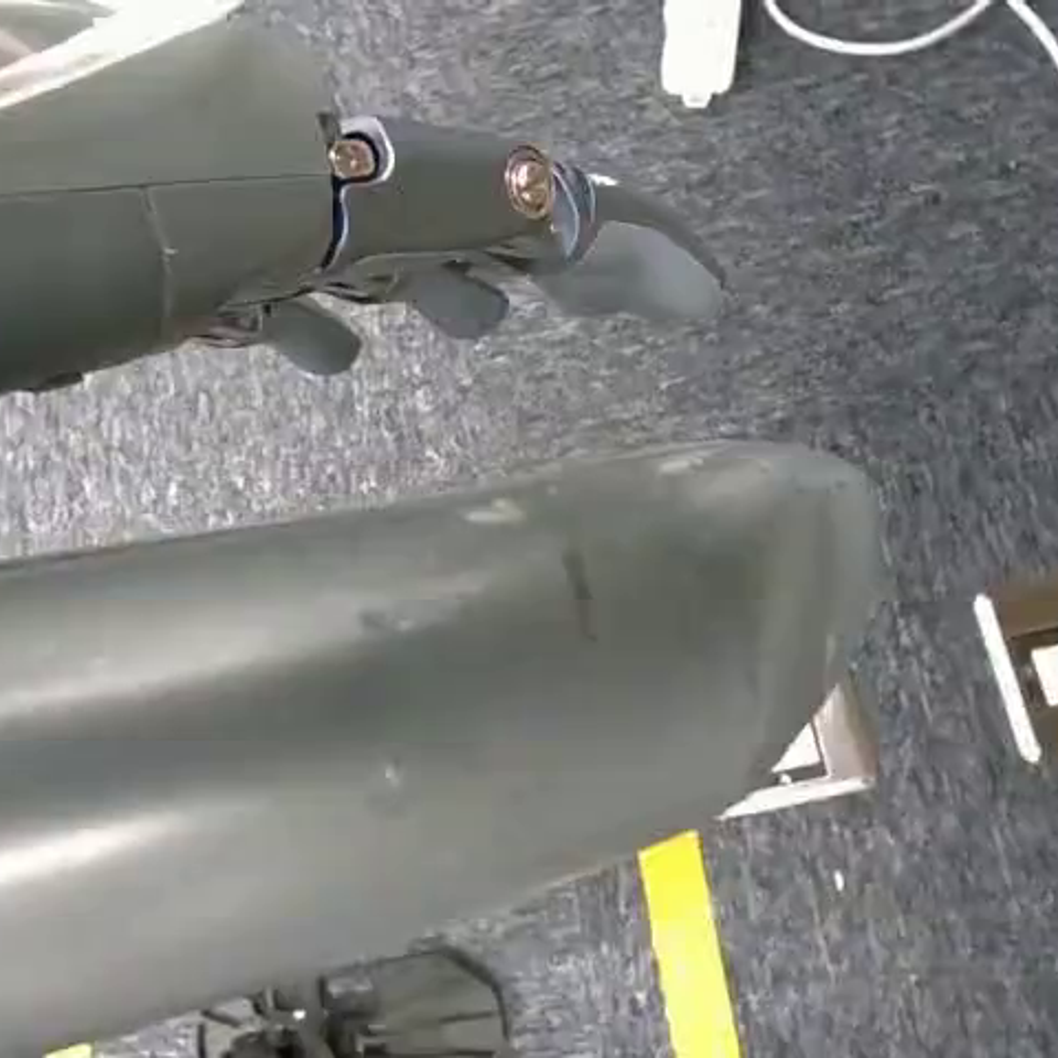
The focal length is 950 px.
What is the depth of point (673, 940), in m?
0.667
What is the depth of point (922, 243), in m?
0.702
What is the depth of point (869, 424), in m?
0.690
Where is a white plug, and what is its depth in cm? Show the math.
Location: (715, 67)
Edge pixels: (664, 52), (735, 55)
Span in pixels = √((735 - 664)² + (55 - 52)²) = 71 px
Real span ≈ 5.5 cm
Depth = focal length × real span / span in pixels = 950 × 5.5 / 71 = 73.6 cm
